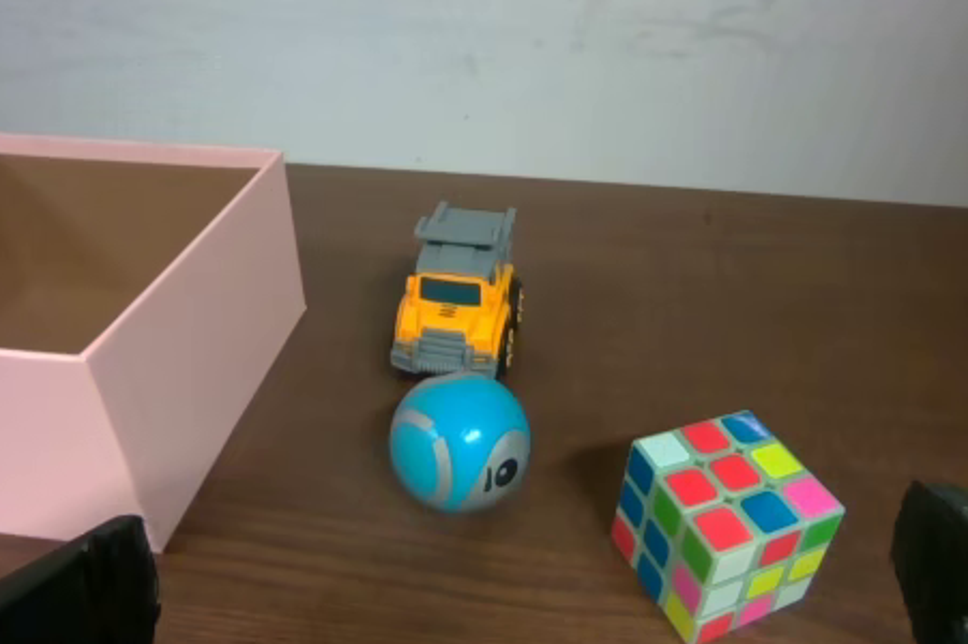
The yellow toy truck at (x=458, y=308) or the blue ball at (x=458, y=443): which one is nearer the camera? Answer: the blue ball
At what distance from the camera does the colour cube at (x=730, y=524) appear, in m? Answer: 0.236 meters
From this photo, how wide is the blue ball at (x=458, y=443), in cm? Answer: 5.8 centimeters
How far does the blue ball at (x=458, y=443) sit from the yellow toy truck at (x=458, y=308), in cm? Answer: 10.2 centimeters
